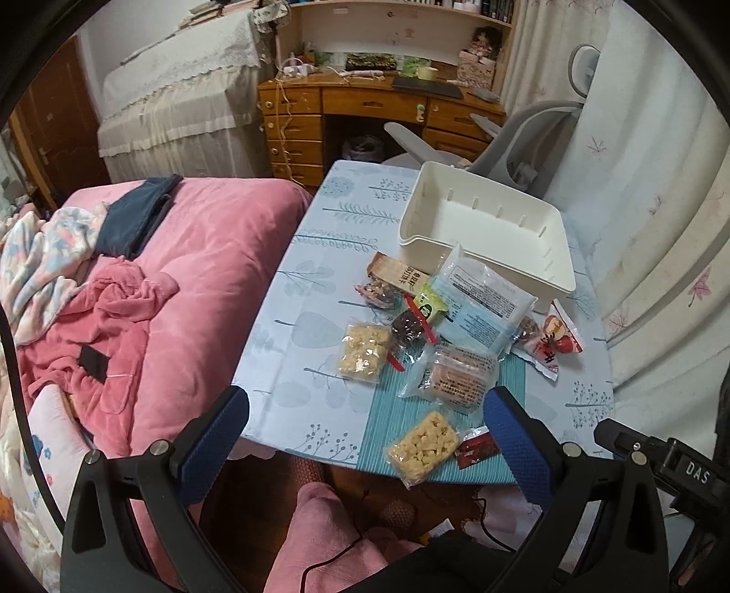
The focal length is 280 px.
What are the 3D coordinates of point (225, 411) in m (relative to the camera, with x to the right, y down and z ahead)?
(-0.052, 0.039, 0.092)

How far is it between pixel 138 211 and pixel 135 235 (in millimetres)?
105

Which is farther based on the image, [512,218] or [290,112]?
[290,112]

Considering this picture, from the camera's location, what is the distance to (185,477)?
2.40 inches

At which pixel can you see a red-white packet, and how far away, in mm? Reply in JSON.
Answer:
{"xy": [554, 342], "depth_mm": 347}

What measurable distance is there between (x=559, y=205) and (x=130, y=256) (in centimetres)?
127.4

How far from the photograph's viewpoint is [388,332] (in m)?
0.39

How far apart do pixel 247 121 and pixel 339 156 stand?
0.58 metres

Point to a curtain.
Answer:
(661,205)

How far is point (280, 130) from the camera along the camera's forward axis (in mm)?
1182

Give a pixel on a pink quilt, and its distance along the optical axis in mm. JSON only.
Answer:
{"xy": [182, 255], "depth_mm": 666}

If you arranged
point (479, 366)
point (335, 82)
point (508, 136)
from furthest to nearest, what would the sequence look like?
point (335, 82)
point (508, 136)
point (479, 366)

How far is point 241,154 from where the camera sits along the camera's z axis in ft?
4.08

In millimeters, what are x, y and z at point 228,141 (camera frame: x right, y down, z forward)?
(-714, -884, 1174)

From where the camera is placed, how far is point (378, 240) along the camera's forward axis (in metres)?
0.53

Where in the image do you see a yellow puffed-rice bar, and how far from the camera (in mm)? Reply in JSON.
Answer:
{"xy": [421, 447], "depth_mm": 313}

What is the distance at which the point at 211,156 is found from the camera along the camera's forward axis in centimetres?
125.5

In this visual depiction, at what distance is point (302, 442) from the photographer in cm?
33.7

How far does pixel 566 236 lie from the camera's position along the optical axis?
57.7 centimetres

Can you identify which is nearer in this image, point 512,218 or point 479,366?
point 479,366

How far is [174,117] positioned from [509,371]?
6.064ft

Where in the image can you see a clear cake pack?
[456,378]

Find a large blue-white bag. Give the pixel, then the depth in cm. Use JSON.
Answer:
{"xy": [483, 305], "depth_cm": 37.5}
